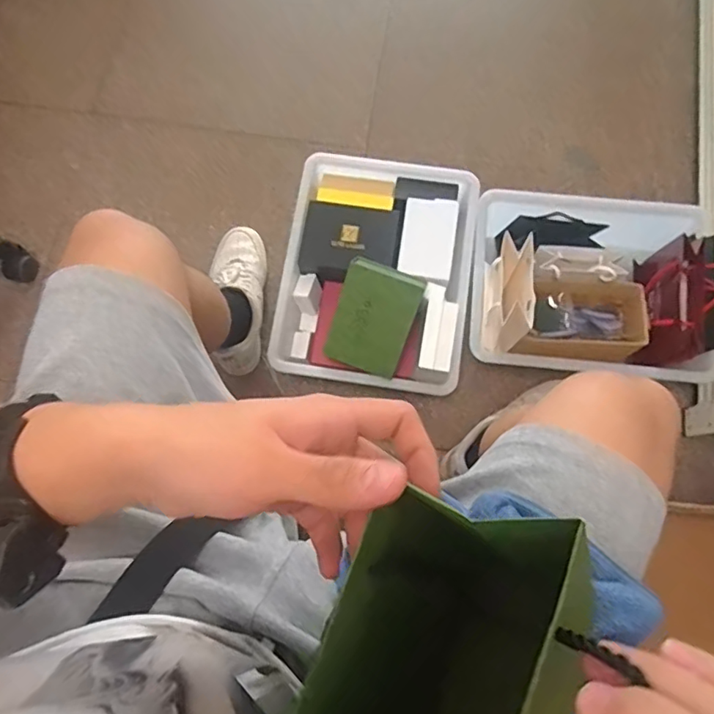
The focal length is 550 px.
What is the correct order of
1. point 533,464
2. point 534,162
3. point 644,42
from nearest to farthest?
1. point 533,464
2. point 534,162
3. point 644,42

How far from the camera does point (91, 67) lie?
132.2 centimetres

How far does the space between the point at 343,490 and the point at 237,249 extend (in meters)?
0.924

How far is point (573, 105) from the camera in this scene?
1261 mm

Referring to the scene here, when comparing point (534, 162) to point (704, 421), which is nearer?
point (704, 421)

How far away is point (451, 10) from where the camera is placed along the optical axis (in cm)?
133.0

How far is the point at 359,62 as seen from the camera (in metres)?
1.278

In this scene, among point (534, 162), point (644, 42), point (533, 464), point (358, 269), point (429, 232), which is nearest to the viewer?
point (533, 464)

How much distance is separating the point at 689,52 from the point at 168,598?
153.7 centimetres

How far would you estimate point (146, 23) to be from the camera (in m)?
1.351

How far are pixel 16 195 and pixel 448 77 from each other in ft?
3.373

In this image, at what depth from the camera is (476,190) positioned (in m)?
1.041

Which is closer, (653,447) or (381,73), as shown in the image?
(653,447)

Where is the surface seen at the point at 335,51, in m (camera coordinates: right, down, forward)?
(-0.051, -0.714, 1.296)

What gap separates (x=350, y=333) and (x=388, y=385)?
0.362ft

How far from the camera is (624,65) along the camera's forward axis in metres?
1.332

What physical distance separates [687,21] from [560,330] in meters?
0.909

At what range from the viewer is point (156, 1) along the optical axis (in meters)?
1.366

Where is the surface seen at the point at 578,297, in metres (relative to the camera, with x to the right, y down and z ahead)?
(0.393, -0.105, 0.984)

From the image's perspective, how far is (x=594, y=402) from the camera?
480 millimetres

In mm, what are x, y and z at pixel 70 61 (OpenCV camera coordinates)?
(-690, -711, 1332)

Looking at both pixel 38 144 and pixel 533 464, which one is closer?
pixel 533 464

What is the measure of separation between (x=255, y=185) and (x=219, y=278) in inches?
11.17
